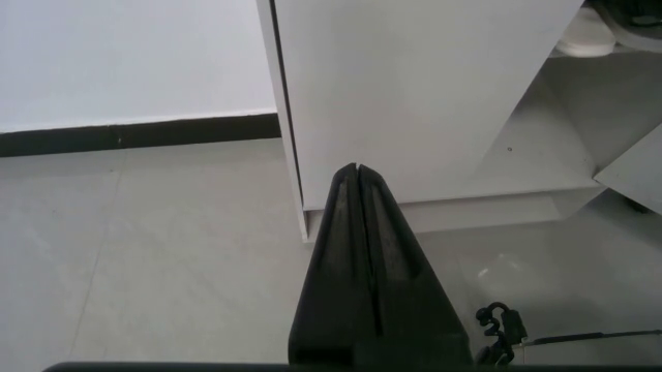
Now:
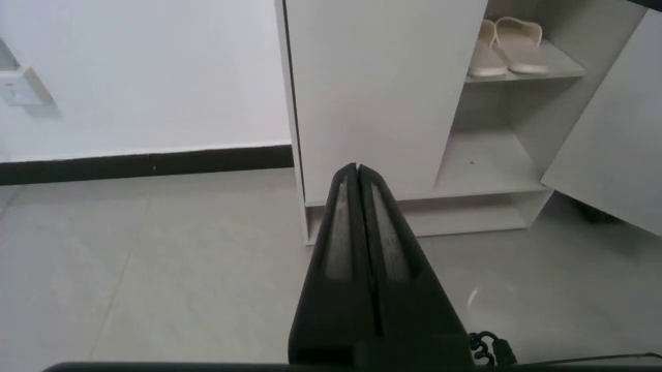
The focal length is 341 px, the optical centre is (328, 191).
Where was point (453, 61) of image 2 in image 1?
[527, 40]
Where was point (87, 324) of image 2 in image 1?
[53, 341]
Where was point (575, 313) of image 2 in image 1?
[611, 328]
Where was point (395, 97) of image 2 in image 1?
[431, 90]
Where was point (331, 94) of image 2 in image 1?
[338, 88]
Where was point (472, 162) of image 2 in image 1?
[510, 149]
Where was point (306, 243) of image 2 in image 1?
[305, 240]
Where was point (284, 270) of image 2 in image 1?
[279, 273]
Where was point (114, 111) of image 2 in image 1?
[52, 73]
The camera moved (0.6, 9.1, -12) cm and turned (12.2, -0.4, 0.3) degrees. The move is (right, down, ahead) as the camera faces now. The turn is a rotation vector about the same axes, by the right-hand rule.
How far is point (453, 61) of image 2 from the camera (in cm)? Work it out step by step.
In image 1: (527, 40)
Lens distortion: small
Corrected for the turn = (527, 40) rotated by (-12.2, 0.4, -0.3) degrees = (516, 119)
Parallax in x = 516 - 453 = 63 px
Pixels from centre = 516 - 328 = 188 px
Depth = (focal length · move right - pixels from centre · move ahead) / parallax = (341 · 0.6 - 188 · (-12)) / 63 = (204.6 - (-2256)) / 63 = 2460.6 / 63 = 39.1 cm
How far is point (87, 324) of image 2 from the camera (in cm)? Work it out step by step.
In image 1: (53, 341)
Lens distortion: small
Corrected for the turn = (53, 341) rotated by (-12.2, 0.4, -0.3) degrees = (22, 439)
Parallax in y = 439 - 324 = 115 px
Pixels from centre = 439 - 191 = 248 px
Depth = (focal length · move down - pixels from centre · move ahead) / parallax = (341 · 9.1 - 248 · (-12)) / 115 = (3103.1 - (-2976)) / 115 = 6079.1 / 115 = 52.9 cm
